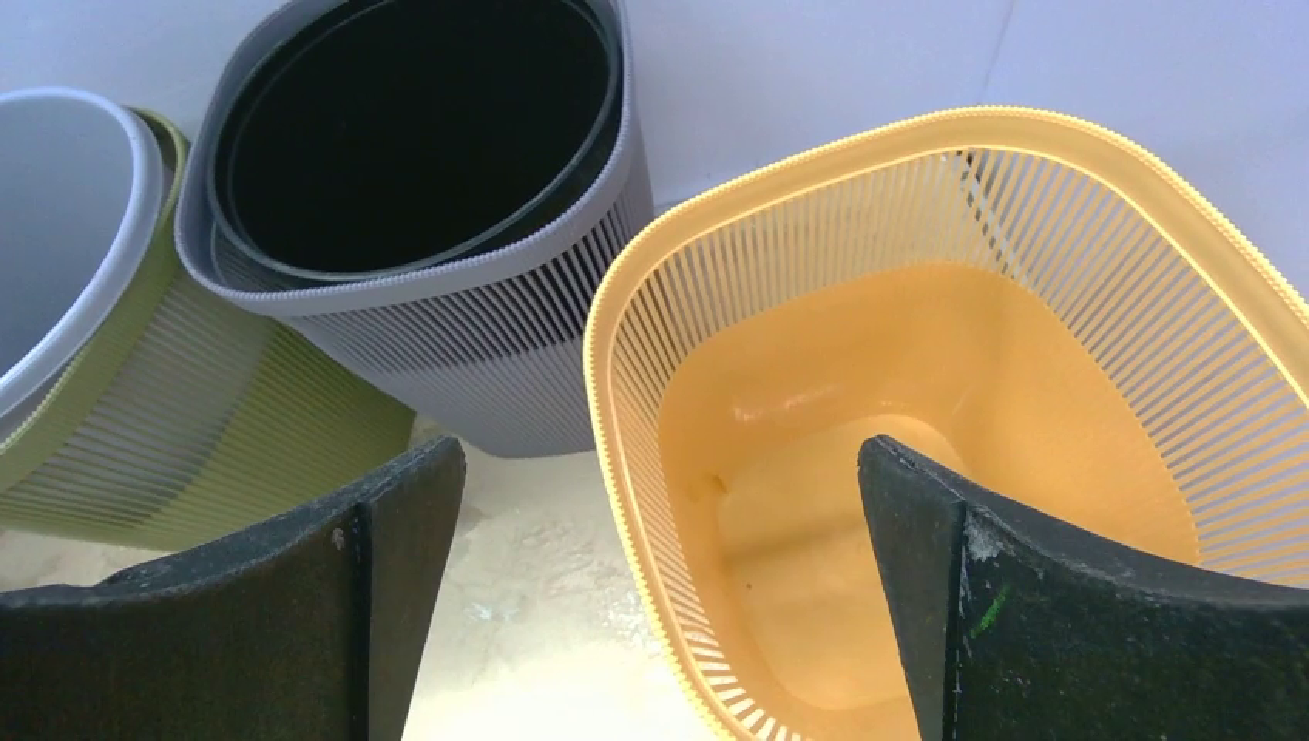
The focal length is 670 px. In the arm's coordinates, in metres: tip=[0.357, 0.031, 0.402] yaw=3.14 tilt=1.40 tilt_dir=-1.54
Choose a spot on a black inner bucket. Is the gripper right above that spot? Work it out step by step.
Black inner bucket: pixel (420, 131)
Spot straight below the gripper: (761, 651)
Offset right in the picture ≈ -0.203 m
Offset up in the picture ≈ 0.322 m
Picture right, in the arm's axes = (cos(yaw), sin(yaw)) = (cos(3.14), sin(3.14)) = (-1.000, 0.002)
Picture up, in the arm's axes = (-sin(yaw), cos(yaw)) = (-0.002, -1.000)
Move = offset right · picture right + offset up · picture up = -0.203 · (-1.000, 0.002) + 0.322 · (-0.002, -1.000) = (0.202, -0.322) m
Target = tip + move = (0.357, 0.031) + (0.202, -0.322) = (0.559, -0.291) m
Distance to move = √(0.202² + (-0.322)²) = 0.380 m
Lined up (within 0.02 m)? 0.380 ≥ 0.02, so no
